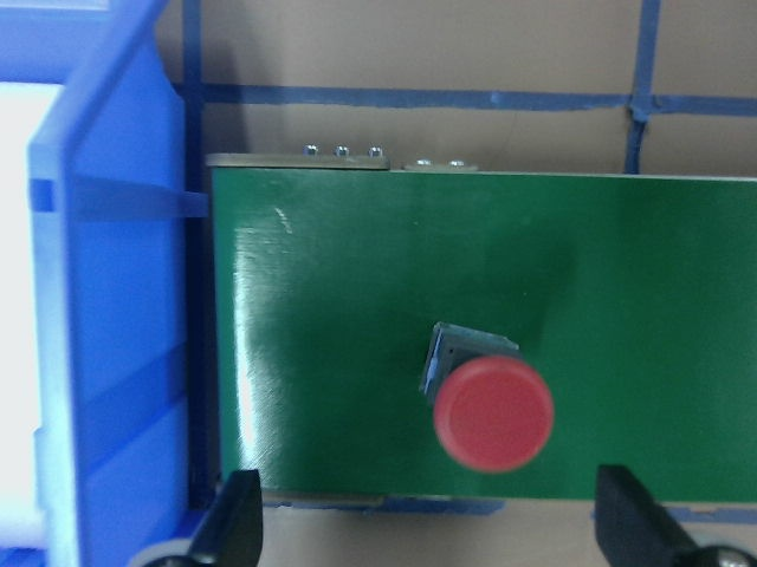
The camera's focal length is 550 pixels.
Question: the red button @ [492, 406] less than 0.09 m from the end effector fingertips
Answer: Yes.

